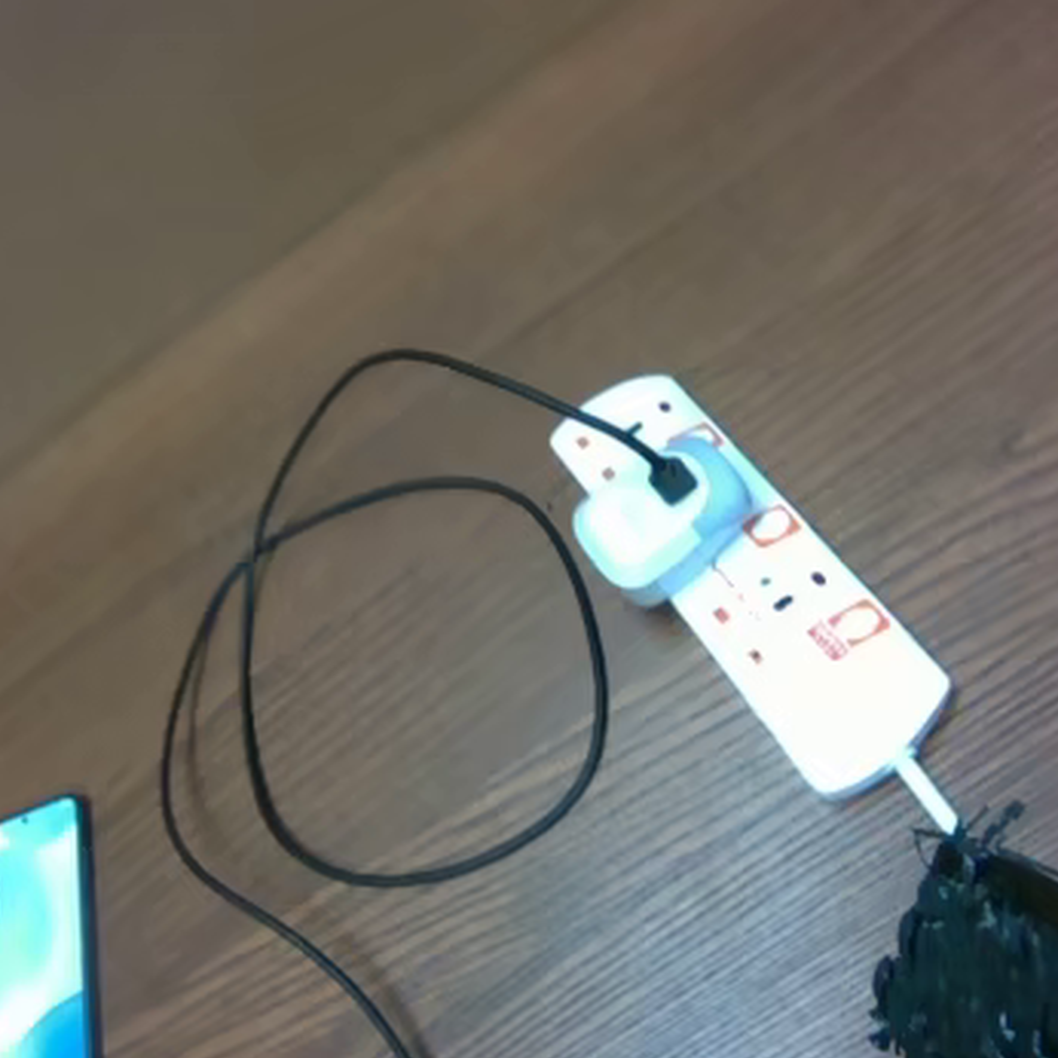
wondering how long the plug at (655,527) is
(A) 38mm
(B) 114mm
(C) 66mm
-> C
Tell me if the plug at (655,527) would slide into a 70mm opening without touching the sides.
(A) No
(B) Yes
-> B
